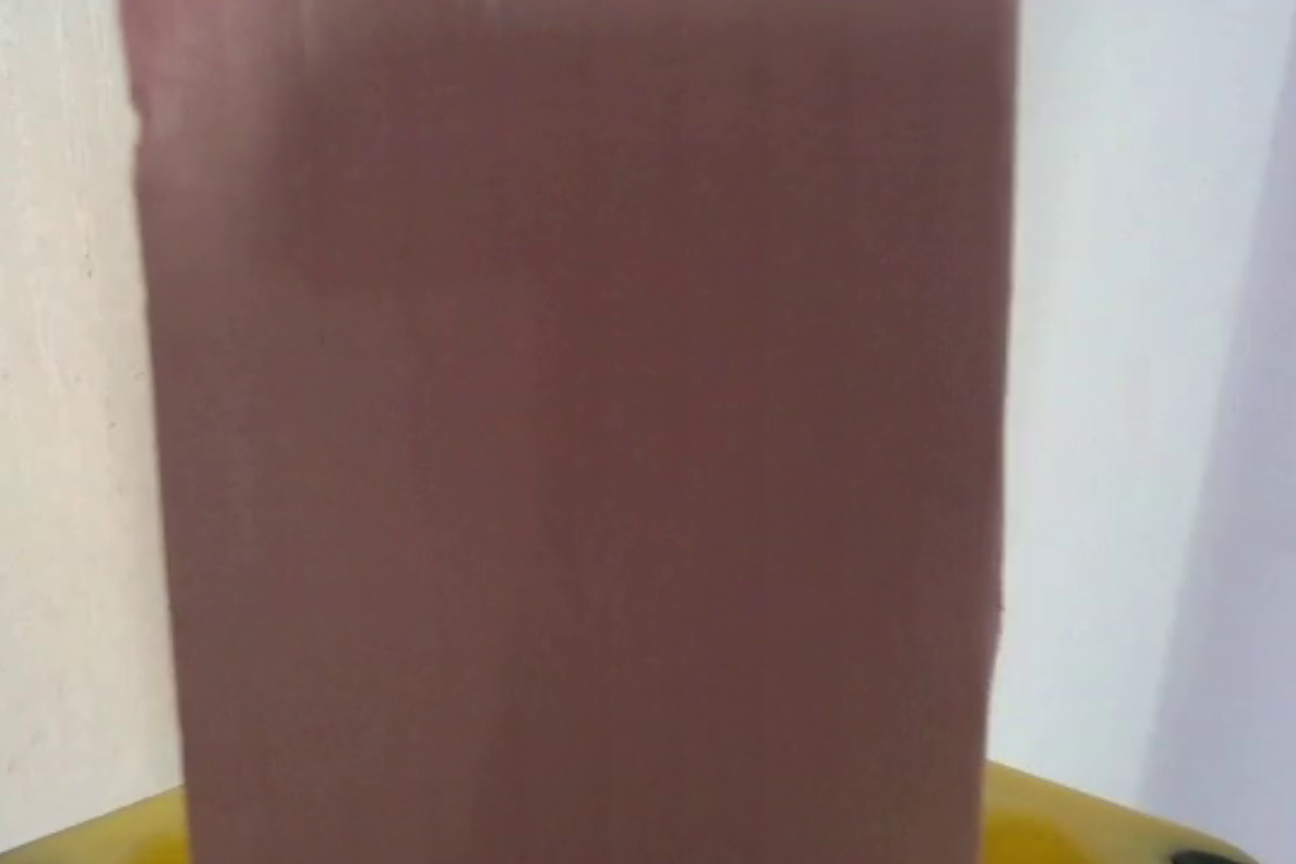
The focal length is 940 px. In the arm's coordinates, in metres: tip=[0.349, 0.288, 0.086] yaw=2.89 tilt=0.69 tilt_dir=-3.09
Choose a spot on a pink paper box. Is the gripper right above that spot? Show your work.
Pink paper box: pixel (574, 392)
Where the gripper would land: (318, 537)
Error right in the picture ~ -0.019 m (measured in the arm's xy plane; from this camera angle, the point appears right of the landing spot)
Error up in the picture ~ 0.046 m
Picture right, in the arm's axes = (cos(yaw), sin(yaw)) = (cos(2.89), sin(2.89)) = (-0.969, 0.249)
Picture up, in the arm's axes = (-sin(yaw), cos(yaw)) = (-0.249, -0.969)
Move = error right * picture right + error up * picture up = -0.019 * (-0.969, 0.249) + 0.046 * (-0.249, -0.969) = (0.007, -0.049) m
Target = tip + move = (0.349, 0.288) + (0.007, -0.049) = (0.356, 0.239) m
Length of the move = sqrt(0.007**2 + (-0.049)**2) = 0.049 m
Lined up (within 0.02 m)? 0.049 >= 0.02, so no
